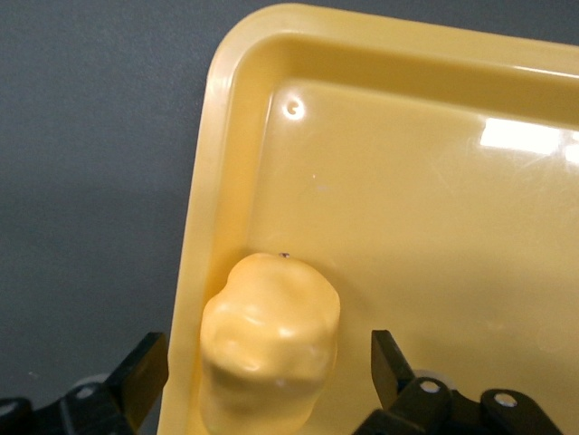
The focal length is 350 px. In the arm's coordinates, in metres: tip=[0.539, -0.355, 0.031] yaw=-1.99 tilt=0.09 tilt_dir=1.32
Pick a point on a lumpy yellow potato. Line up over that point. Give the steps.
Lumpy yellow potato: at (270, 341)
Going straight down, the gripper lands at: (270, 354)
Error right in the picture ≈ 0.003 m
Error up in the picture ≈ 0.013 m
Picture right, in the arm's axes = (cos(yaw), sin(yaw)) = (cos(-1.99), sin(-1.99)) = (-0.407, -0.913)
Picture up, in the arm's axes = (-sin(yaw), cos(yaw)) = (0.913, -0.407)
Move = error right × picture right + error up × picture up = 0.003 × (-0.407, -0.913) + 0.013 × (0.913, -0.407) = (0.011, -0.008) m
Goal = tip + move = (0.539, -0.355) + (0.011, -0.008) = (0.550, -0.363) m
Distance to move = √(0.011² + (-0.008)²) = 0.014 m
Lined up already (within 0.02 m)? 0.014 < 0.02, so yes
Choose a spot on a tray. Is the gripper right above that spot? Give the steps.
Tray: at (407, 227)
Going straight down, the gripper lands at: (270, 354)
Error right in the picture ≈ 0.069 m
Error up in the picture ≈ 0.056 m
Picture right, in the arm's axes = (cos(yaw), sin(yaw)) = (cos(-1.99), sin(-1.99)) = (-0.407, -0.913)
Picture up, in the arm's axes = (-sin(yaw), cos(yaw)) = (0.913, -0.407)
Move = error right × picture right + error up × picture up = 0.069 × (-0.407, -0.913) + 0.056 × (0.913, -0.407) = (0.023, -0.086) m
Goal = tip + move = (0.539, -0.355) + (0.023, -0.086) = (0.562, -0.441) m
Distance to move = √(0.023² + (-0.086)²) = 0.089 m
Lined up (within 0.02 m)? 0.089 ≥ 0.02, so no
